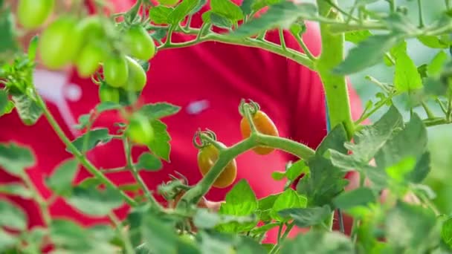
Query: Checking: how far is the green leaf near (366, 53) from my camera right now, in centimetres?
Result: 71.9 centimetres
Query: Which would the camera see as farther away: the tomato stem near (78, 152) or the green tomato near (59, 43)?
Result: the tomato stem
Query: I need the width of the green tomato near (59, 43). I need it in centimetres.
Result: 2.5 centimetres
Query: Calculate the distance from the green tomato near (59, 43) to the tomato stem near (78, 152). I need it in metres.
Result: 0.156 metres
